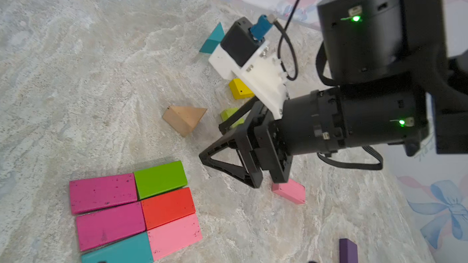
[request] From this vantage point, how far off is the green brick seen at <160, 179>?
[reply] 256 mm
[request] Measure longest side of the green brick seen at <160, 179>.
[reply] 57 mm
